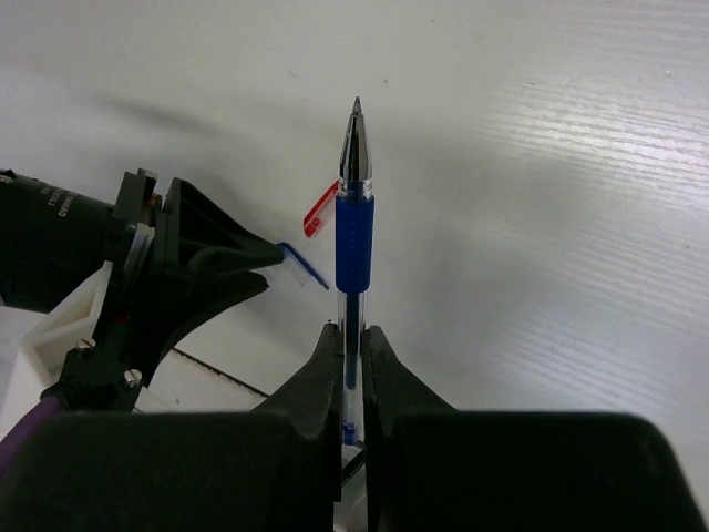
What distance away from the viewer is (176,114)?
12.53 inches

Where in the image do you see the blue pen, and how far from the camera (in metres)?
[356, 211], 0.112 metres

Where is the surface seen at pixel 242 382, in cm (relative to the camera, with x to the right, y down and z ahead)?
(-9.7, 9.0, 34.9)

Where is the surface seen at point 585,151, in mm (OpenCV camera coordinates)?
(113, -61, 219)

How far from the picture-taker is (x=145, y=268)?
0.174 metres

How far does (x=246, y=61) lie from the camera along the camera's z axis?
28.6cm

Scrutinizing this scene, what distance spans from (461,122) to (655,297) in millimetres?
136

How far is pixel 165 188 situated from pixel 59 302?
0.577 ft

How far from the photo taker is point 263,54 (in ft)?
0.917

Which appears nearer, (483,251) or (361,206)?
(361,206)

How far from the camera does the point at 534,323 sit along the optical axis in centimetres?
24.6

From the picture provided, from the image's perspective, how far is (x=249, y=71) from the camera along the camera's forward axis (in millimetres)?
286

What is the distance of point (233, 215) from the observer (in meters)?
0.316

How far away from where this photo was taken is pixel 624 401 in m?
0.236

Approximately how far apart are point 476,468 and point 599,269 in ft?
0.747

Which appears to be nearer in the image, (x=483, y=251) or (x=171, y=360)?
(x=483, y=251)

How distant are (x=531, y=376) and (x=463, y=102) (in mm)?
160

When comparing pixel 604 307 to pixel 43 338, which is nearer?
pixel 43 338
